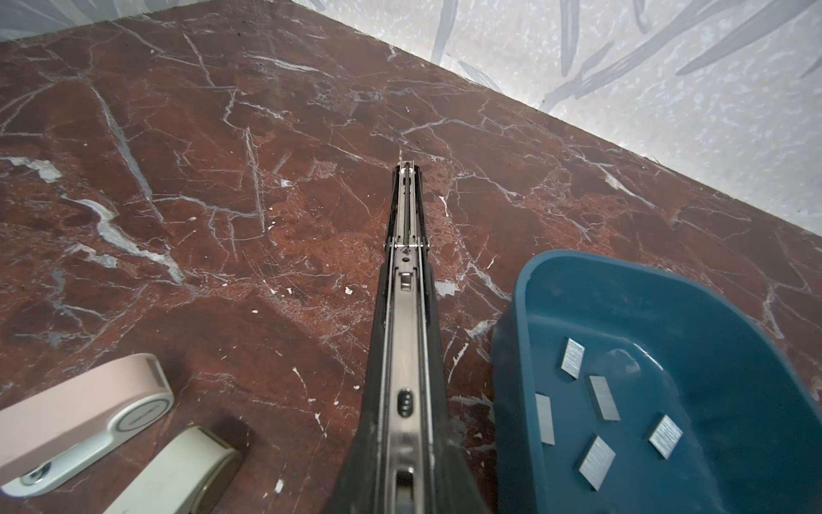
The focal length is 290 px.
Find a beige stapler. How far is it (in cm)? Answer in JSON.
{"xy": [67, 425], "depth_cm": 12.3}
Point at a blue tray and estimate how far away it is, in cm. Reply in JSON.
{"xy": [689, 363], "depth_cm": 20.4}
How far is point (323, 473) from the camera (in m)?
0.156
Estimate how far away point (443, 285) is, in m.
0.237
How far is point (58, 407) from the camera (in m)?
0.125
